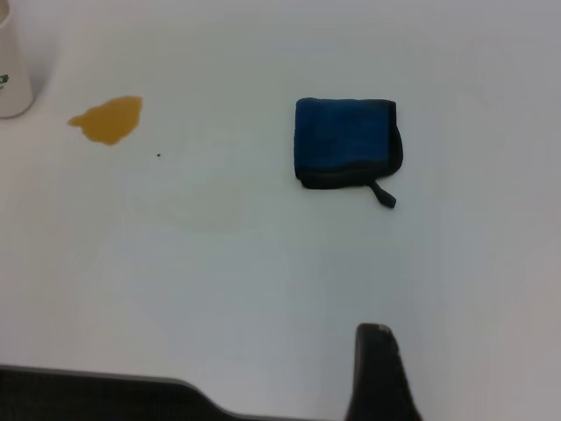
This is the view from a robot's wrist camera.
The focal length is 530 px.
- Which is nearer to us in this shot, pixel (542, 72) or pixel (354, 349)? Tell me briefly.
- Pixel (354, 349), it seems.
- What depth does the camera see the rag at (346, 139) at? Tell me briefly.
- Close to 57.7 centimeters.
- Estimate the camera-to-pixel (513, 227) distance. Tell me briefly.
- About 53.8 centimeters from the camera.
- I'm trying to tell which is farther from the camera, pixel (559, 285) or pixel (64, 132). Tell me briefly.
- I think pixel (64, 132).
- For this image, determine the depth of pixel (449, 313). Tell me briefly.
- Looks like 49.3 centimeters.
